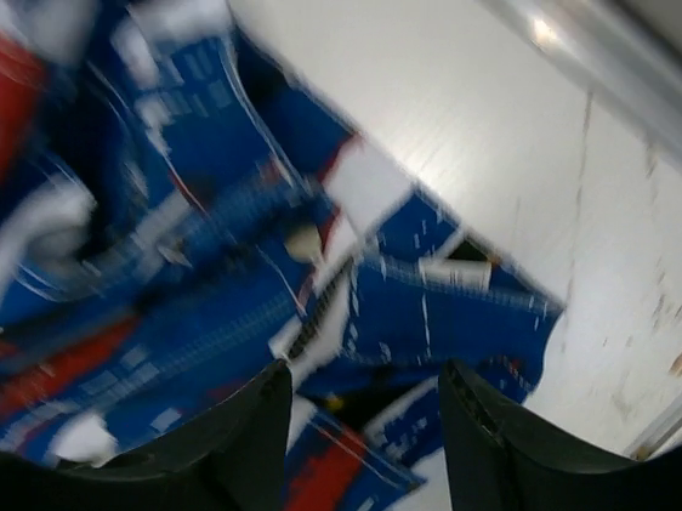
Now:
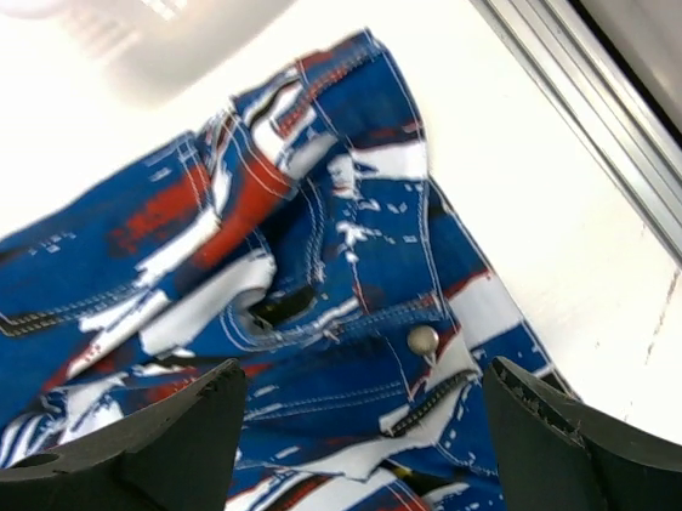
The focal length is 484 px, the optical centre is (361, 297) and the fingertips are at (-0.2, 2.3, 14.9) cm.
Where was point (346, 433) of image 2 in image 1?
[233, 377]
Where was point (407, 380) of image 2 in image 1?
[292, 289]
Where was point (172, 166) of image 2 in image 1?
out of view
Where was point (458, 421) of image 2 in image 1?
[356, 317]
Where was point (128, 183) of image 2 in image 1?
out of view
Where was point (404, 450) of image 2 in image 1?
[311, 374]
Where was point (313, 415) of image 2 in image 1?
[196, 369]
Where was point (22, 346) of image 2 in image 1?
out of view
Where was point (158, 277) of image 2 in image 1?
out of view
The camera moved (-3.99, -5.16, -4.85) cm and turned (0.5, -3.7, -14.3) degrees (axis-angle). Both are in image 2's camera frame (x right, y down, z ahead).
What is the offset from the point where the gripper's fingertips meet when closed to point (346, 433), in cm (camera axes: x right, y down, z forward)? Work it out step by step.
Same point in image 1: (233, 377)
Lens distortion: small
With the camera's turn undone = (233, 377) rotated by (-0.5, 3.7, 14.3) degrees = (250, 350)
Parallax in x = 250 - 346 = -96 px
Pixels from centre = 250 - 361 = -111 px
Depth = (focal length · move right - pixels from centre · move ahead) / parallax = (484 · (-3.99) - (-111) · (-4.85)) / (-96) = (-1931.16 - 538.35) / (-96) = -2469.51 / (-96) = 25.7 cm
Right of the camera = (x - centre x) · depth / focal length = (346 - 361) · 25.7 / 484 = -0.8 cm
Down from the camera = (y - centre y) · depth / focal length = (433 - 297) · 25.7 / 484 = 7.2 cm
From the fingertips = (right, down, depth) - fingertips = (-0.8, 7.2, 25.7) - (-0.2, 2.3, 14.9) = (-0.6, 4.9, 10.8) cm
Between the fingers? no
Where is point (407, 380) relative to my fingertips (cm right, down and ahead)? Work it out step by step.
Same point in image 1: (292, 289)
Lens distortion: small
With the camera's turn undone = (292, 289) rotated by (-0.5, 3.7, 14.3) degrees = (327, 280)
Parallax in y = 280 - 380 = -100 px
Pixels from centre = 280 - 297 = -17 px
Depth = (focal length · move down - pixels from centre · move ahead) / parallax = (484 · (-5.16) - (-17) · (-4.85)) / (-100) = (-2497.44 - 82.45) / (-100) = -2579.89 / (-100) = 25.8 cm
Right of the camera = (x - centre x) · depth / focal length = (407 - 361) · 25.8 / 484 = 2.5 cm
Down from the camera = (y - centre y) · depth / focal length = (380 - 297) · 25.8 / 484 = 4.4 cm
From the fingertips = (right, down, depth) - fingertips = (2.5, 4.4, 25.8) - (-0.2, 2.3, 14.9) = (2.7, 2.1, 10.9) cm
Between the fingers? no
